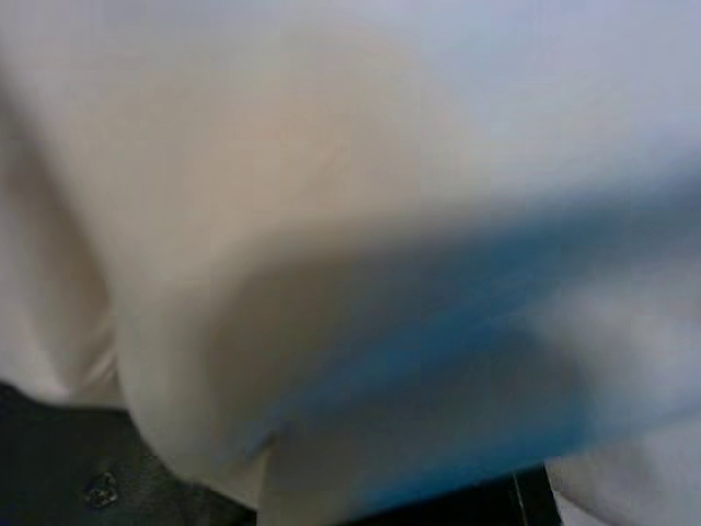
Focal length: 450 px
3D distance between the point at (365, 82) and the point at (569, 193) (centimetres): 4
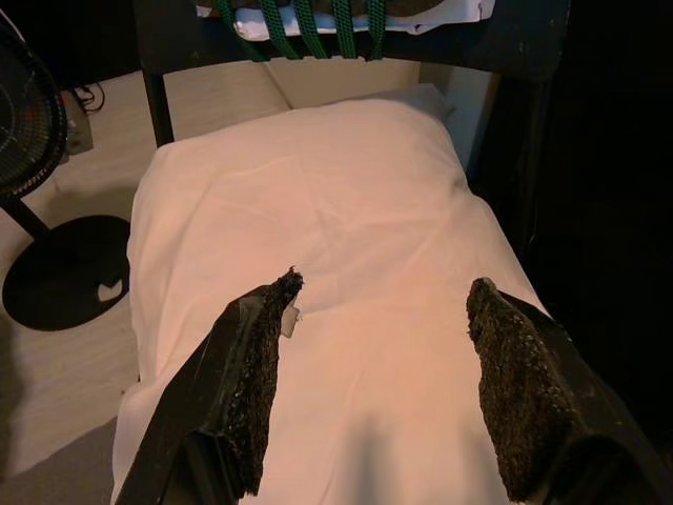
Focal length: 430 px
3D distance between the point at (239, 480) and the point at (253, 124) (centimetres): 40
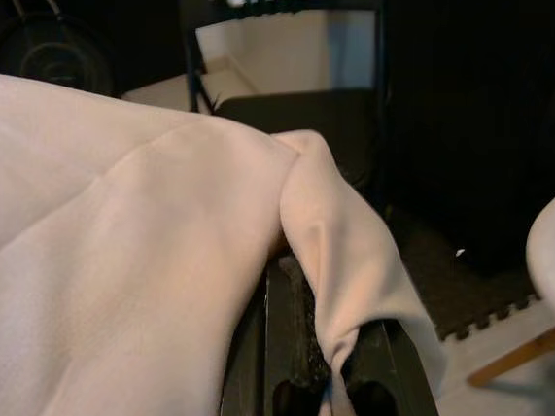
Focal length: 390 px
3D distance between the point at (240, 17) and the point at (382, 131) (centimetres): 39
